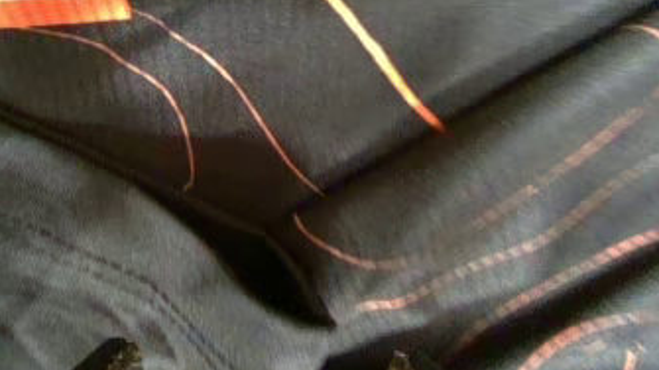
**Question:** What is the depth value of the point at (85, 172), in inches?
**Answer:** 4.1 inches.

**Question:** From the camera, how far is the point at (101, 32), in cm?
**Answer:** 9.1 centimetres.

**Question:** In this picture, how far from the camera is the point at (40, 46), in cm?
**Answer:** 9.3 centimetres.

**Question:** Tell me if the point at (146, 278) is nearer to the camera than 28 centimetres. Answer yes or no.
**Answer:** Yes.

